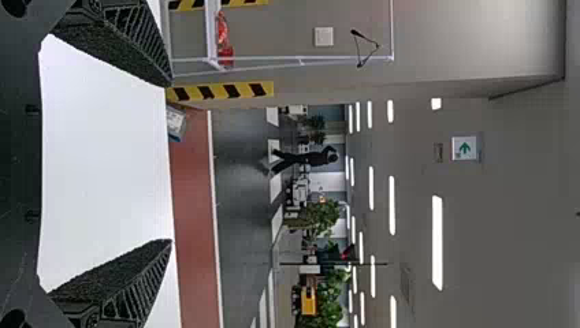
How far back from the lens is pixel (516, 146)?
237.9 centimeters
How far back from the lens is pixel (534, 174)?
219.8 centimeters
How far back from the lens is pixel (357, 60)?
193.7 centimeters
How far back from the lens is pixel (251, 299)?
460.1 centimeters
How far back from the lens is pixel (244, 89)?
210.8 centimeters
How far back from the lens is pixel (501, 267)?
264.7 centimeters
